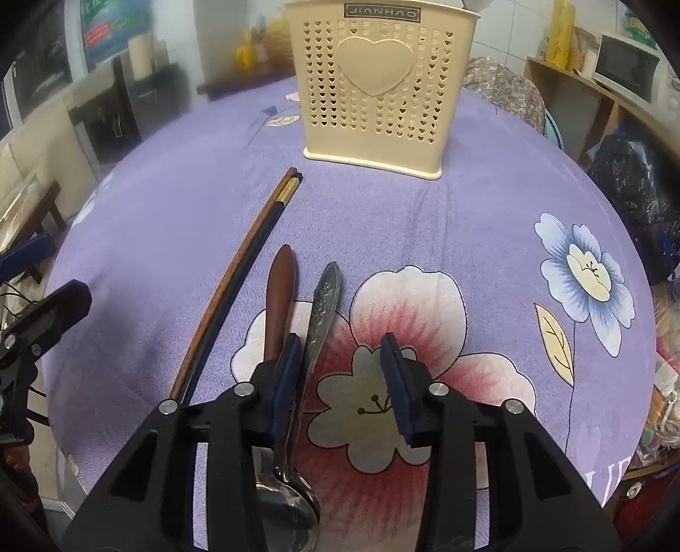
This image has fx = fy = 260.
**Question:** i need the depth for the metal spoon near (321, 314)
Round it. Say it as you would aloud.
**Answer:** Thirteen centimetres

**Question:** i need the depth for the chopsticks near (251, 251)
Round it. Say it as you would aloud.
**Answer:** Sixteen centimetres

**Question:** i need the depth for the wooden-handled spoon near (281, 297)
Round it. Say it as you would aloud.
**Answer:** Thirteen centimetres

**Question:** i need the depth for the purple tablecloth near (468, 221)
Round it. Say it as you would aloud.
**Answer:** Eighteen centimetres

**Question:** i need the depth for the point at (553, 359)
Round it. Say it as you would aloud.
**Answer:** Twelve centimetres

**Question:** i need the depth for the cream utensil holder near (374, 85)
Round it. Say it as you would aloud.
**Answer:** Sixteen centimetres

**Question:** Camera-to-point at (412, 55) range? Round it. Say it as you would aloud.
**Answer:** Thirteen centimetres

